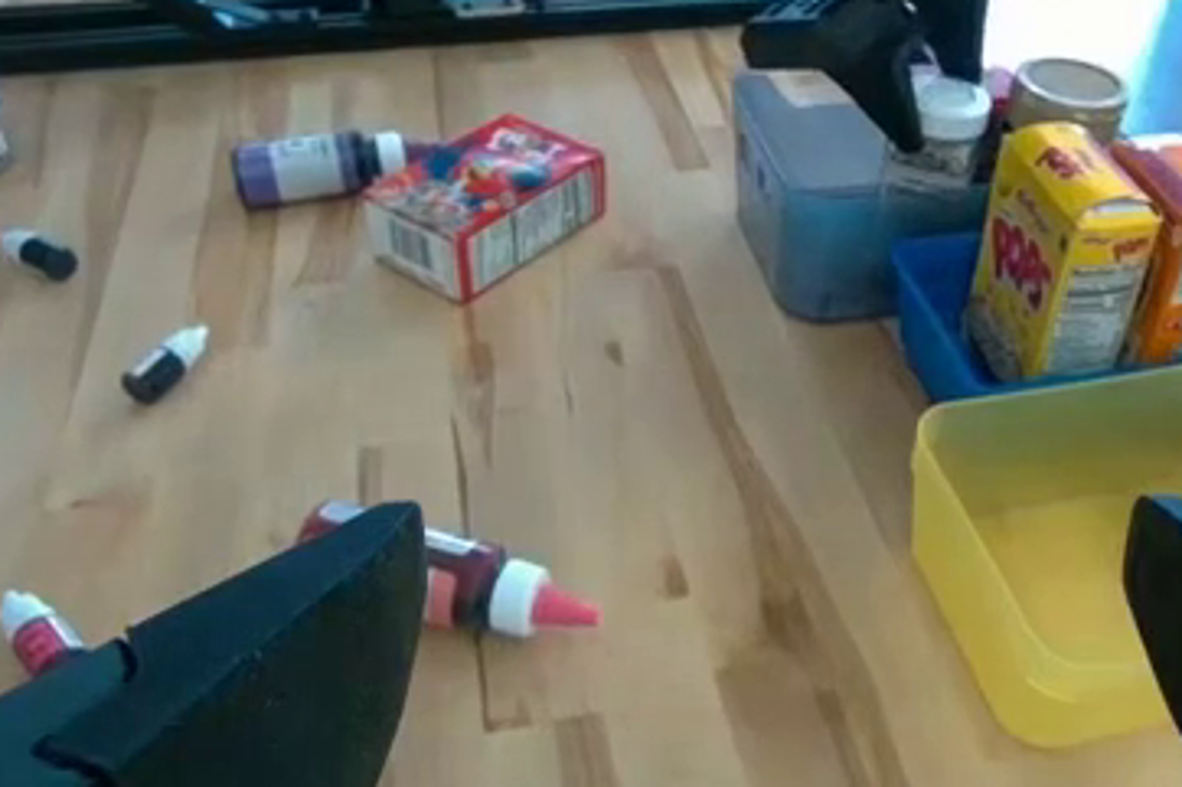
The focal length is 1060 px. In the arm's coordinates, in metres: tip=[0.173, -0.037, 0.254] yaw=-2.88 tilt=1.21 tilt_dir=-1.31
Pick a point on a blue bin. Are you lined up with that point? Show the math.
Blue bin: at (938, 262)
Spot straight below the gripper: below the image
Error right in the image ≈ 0.105 m
Error up in the image ≈ 0.363 m
Image right, in the arm's axes = (cos(yaw), sin(yaw)) = (cos(-2.88), sin(-2.88)) = (-0.966, -0.259)
Image up, in the arm's axes = (-sin(yaw), cos(yaw)) = (0.259, -0.966)
Move = error right × image right + error up × image up = 0.105 × (-0.966, -0.259) + 0.363 × (0.259, -0.966) = (-0.007, -0.378) m
Goal = tip + move = (0.173, -0.037) + (-0.007, -0.378) = (0.166, -0.415) m
Distance to move = √((-0.007)² + (-0.378)²) = 0.378 m
Lined up (within 0.02 m)? 0.378 ≥ 0.02, so no
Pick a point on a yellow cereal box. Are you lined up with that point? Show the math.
Yellow cereal box: at (1069, 220)
Spot straight below the gripper: below the image
Error right in the image ≈ 0.137 m
Error up in the image ≈ 0.295 m
Image right, in the arm's axes = (cos(yaw), sin(yaw)) = (cos(-2.88), sin(-2.88)) = (-0.966, -0.259)
Image up, in the arm's axes = (-sin(yaw), cos(yaw)) = (0.259, -0.966)
Move = error right × image right + error up × image up = 0.137 × (-0.966, -0.259) + 0.295 × (0.259, -0.966) = (-0.056, -0.320) m
Goal = tip + move = (0.173, -0.037) + (-0.056, -0.320) = (0.117, -0.357) m
Distance to move = √((-0.056)² + (-0.320)²) = 0.325 m
Lined up (within 0.02 m)? 0.325 ≥ 0.02, so no
